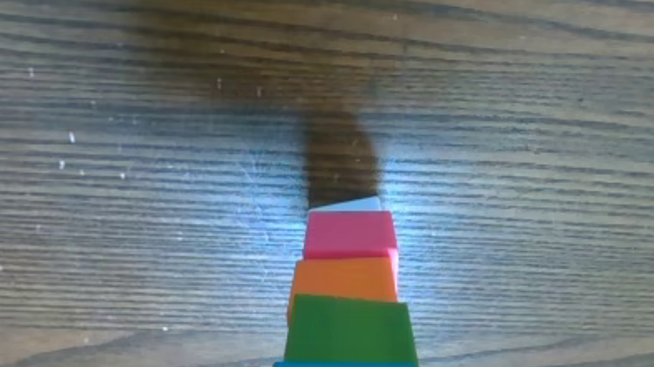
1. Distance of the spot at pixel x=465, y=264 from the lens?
20.5 cm
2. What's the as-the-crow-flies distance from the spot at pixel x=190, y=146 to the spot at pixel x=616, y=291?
17.3 cm
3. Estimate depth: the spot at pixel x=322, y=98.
18.4 cm
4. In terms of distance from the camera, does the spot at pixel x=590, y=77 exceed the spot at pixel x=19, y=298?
no
